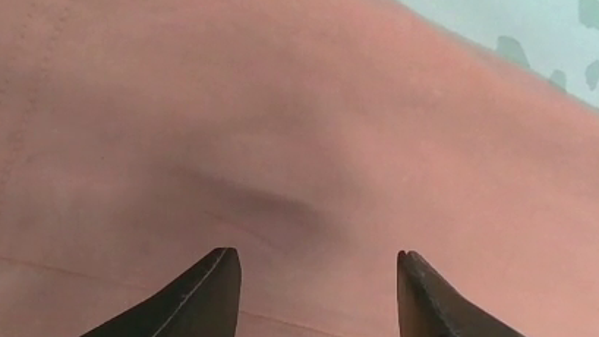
required lateral move for the pink cloth near <151, 85>: left
